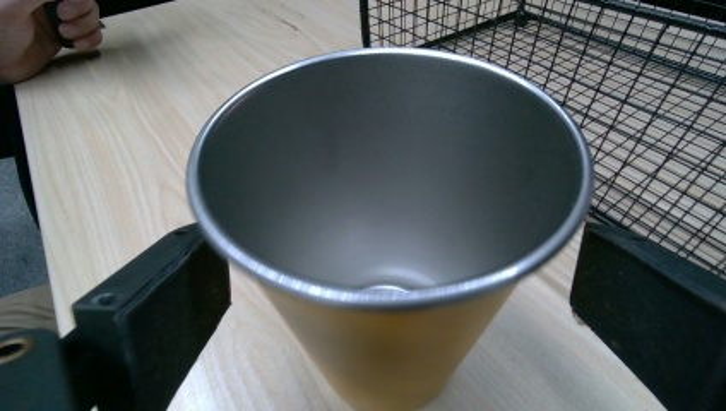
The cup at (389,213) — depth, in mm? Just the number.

145

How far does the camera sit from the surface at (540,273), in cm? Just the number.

18.6

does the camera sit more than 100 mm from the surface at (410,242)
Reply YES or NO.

YES.

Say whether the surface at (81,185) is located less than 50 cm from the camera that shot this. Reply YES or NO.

YES.

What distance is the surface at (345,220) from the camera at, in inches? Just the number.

5.6

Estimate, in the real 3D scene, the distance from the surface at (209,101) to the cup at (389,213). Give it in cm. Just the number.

23.2

